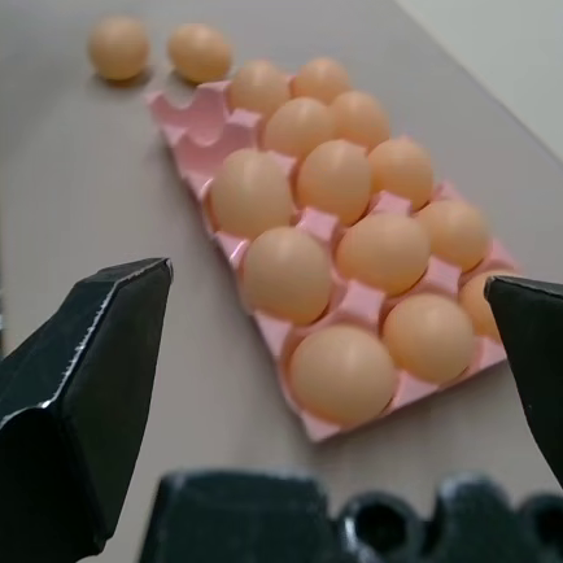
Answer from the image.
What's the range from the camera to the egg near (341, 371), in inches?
7.5

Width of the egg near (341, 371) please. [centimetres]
4.0

